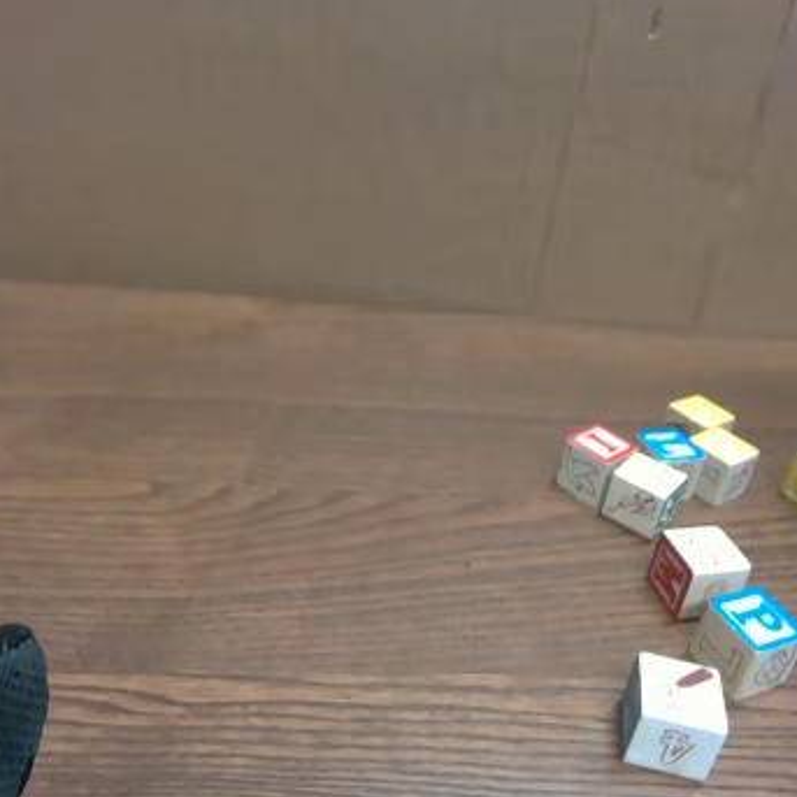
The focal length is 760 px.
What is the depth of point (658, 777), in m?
0.274
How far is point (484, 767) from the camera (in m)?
0.270
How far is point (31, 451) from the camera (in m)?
0.396
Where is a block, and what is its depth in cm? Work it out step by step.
Position in the image: (675, 726)
Edge pixels: (661, 769), (687, 663)
Span in pixels = sqrt((687 - 661)^2 + (769 - 663)^2) = 109 px
Real span: about 3.9 cm
Depth = focal length * real span / span in pixels = 760 * 3.9 / 109 = 27.2 cm
